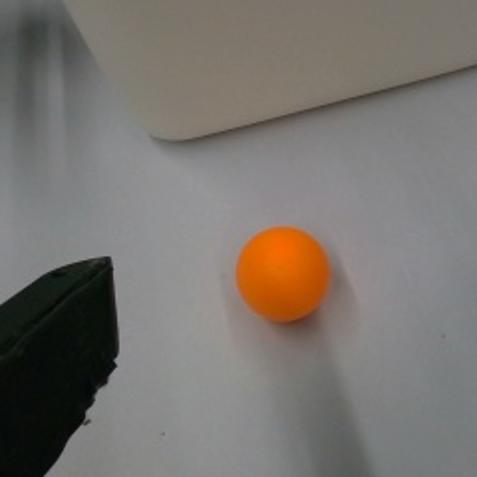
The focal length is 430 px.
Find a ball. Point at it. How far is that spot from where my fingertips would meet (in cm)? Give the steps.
Where the fingertips would meet: at (317, 263), depth ~ 11.2 cm
Ball: at (283, 273), depth ~ 16.9 cm
Ahead = object depth - fingertip depth = 16.9 - 11.2 = 5.7 cm
Right of the fingertips ~ -0.9 cm
Down from the fingertips ~ 0.7 cm
Straight-line distance = sqrt(ahead**2 + right**2 + down**2) = sqrt(5.7**2 + (-0.9)**2 + 0.7**2) = 5.8 cm
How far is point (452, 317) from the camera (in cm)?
19.2
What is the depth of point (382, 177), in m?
0.231
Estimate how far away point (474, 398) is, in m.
0.175
